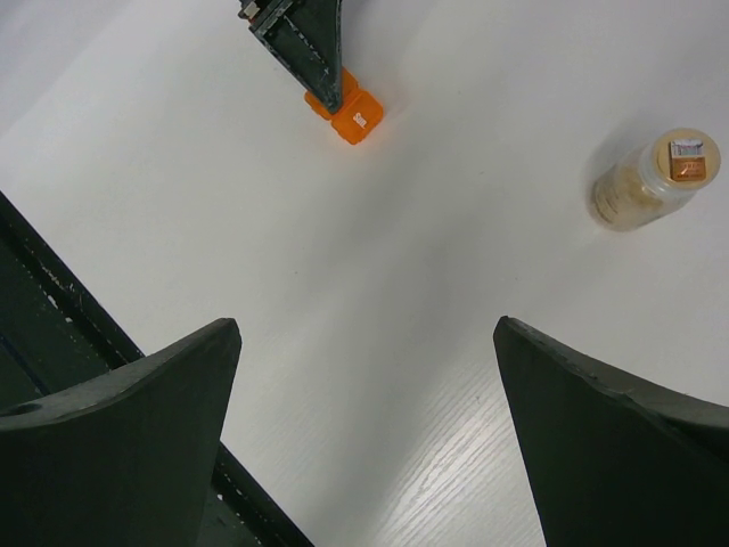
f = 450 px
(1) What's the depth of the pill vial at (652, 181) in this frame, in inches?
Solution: 10.7
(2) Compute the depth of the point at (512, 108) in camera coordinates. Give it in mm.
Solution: 375
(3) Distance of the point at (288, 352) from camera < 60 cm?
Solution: yes
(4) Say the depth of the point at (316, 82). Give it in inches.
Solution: 13.5
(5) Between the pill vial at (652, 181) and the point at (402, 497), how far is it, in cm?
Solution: 28.7
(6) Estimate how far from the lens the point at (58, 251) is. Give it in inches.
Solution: 16.5
